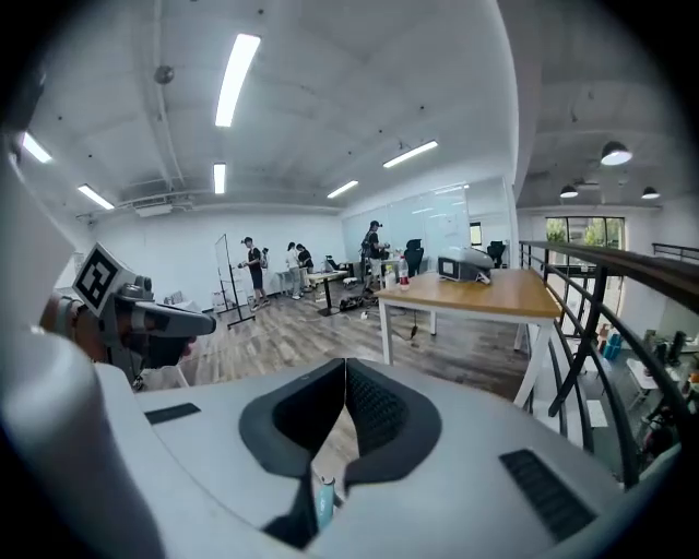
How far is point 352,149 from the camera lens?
3712 mm

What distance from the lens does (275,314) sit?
10.845 ft

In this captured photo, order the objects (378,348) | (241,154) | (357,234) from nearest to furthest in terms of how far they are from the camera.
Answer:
(378,348), (241,154), (357,234)

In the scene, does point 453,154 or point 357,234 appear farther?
point 357,234

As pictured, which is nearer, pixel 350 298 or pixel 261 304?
pixel 350 298

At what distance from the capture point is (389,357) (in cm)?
116.9

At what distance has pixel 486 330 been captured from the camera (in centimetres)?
159.3

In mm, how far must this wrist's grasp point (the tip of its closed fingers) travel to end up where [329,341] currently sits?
2092

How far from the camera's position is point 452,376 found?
1106 mm

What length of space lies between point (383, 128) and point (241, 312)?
552.9 cm

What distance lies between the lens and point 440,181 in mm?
3490

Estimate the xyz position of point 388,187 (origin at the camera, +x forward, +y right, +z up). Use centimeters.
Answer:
(462.2, 121.3, 277.0)

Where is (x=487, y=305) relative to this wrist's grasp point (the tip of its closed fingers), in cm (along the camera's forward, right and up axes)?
(50.9, 64.1, -7.5)

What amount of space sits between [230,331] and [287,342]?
1.389 m

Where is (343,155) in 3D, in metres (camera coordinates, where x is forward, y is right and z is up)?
(3.982, -0.148, 3.400)

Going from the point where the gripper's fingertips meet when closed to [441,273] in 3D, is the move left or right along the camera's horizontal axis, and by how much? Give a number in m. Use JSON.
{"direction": "right", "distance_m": 0.770}

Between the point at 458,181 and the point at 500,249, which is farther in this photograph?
the point at 500,249

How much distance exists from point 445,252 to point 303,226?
5258mm

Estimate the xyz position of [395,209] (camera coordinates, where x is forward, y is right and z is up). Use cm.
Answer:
(462.4, 141.1, 204.5)

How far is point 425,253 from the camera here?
13.813 feet

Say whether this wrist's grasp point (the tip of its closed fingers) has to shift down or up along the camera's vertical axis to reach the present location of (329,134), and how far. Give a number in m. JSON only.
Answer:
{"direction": "up", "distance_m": 3.308}

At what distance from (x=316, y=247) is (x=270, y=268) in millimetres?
1811

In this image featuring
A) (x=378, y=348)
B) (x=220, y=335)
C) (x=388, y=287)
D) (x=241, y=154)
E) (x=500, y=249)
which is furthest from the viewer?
(x=500, y=249)

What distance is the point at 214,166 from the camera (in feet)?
6.591

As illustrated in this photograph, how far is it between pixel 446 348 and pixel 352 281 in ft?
12.372

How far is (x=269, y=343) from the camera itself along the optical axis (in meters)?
2.090

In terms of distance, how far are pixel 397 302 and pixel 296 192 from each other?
17.136 feet
